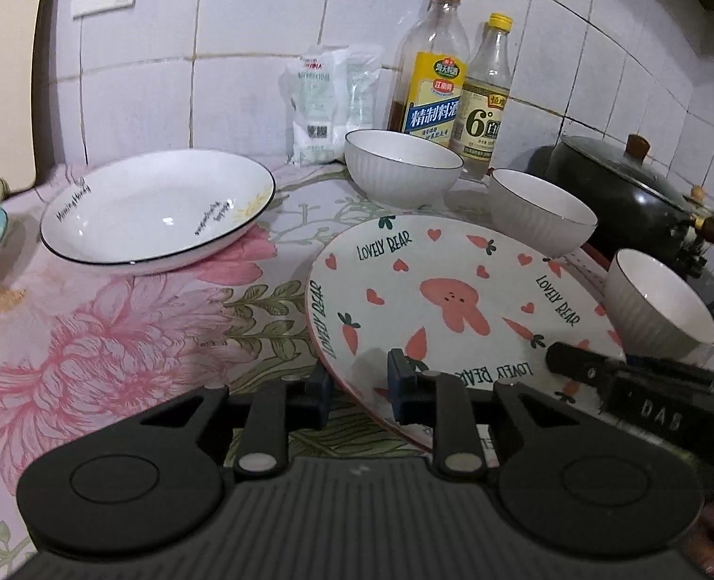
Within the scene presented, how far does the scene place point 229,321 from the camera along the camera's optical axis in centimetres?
19.3

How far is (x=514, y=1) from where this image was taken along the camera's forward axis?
34.8 centimetres

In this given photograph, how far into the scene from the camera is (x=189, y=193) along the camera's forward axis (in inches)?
11.15

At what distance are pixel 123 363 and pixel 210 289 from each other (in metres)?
0.08

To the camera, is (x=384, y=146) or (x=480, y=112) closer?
(x=384, y=146)

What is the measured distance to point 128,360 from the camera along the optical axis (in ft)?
0.52

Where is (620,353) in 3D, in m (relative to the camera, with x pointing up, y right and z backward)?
(-0.039, 0.158, -0.166)

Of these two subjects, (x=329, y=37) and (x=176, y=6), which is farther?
(x=329, y=37)

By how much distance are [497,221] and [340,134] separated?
0.20m

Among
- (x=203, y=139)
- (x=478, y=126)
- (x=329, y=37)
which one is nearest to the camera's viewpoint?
(x=329, y=37)

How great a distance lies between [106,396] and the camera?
13.7cm

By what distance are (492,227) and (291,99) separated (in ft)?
0.88

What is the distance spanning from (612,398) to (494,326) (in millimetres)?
97

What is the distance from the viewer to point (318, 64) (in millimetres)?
339

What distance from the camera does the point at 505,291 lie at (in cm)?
23.4

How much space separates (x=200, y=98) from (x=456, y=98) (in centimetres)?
31.5

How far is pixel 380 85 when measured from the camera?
0.40 metres

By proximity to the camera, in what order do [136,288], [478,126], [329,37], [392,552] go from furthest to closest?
[478,126] → [329,37] → [136,288] → [392,552]

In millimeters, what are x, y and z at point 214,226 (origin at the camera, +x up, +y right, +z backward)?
(48, -110, -254)

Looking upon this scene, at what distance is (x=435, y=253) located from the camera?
0.816 ft

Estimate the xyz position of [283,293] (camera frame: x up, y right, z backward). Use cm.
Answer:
(-0.2, -4.6, -21.9)

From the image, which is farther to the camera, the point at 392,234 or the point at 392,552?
the point at 392,234

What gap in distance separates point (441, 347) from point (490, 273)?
0.08 m
